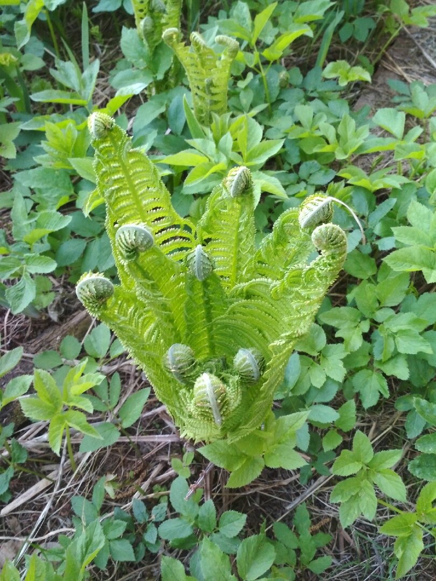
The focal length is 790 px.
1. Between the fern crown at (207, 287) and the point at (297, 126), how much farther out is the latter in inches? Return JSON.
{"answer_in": 14.1}
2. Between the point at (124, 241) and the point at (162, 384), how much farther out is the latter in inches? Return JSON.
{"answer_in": 4.9}
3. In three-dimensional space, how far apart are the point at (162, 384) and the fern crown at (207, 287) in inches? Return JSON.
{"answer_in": 5.0}
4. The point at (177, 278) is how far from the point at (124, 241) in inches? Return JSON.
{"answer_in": 4.9}
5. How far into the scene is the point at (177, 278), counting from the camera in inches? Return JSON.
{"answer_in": 34.6}
